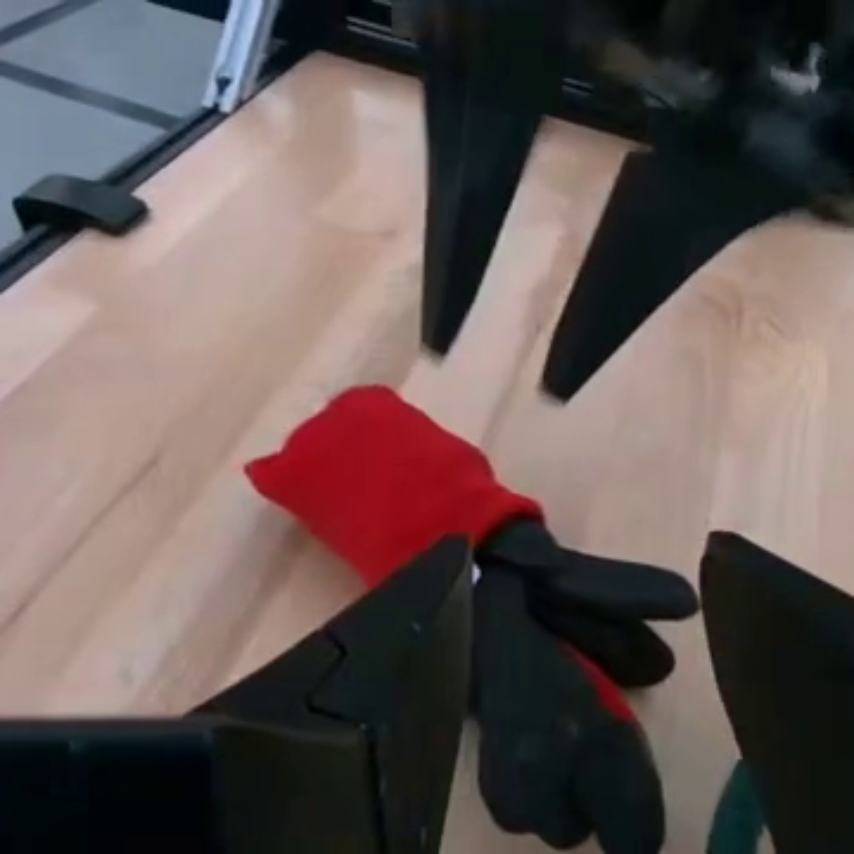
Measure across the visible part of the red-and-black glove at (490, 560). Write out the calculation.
Real size ~ 15.2 cm
Endpoints: (366, 387), (661, 798)
Size in pixels = sqrt((661 - 366)**2 + (798 - 387)**2) = 506 px
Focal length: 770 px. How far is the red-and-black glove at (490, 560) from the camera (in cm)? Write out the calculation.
Distance = focal length * real size / size in pixels = 770 * 15.2 / 506 = 23.1 cm
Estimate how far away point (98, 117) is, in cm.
46.4
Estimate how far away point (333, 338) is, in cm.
35.5
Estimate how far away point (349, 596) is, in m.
0.272
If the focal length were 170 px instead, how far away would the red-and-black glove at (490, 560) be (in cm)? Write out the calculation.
Distance = focal length * real size / size in pixels = 170 * 15.2 / 506 = 5.1 cm
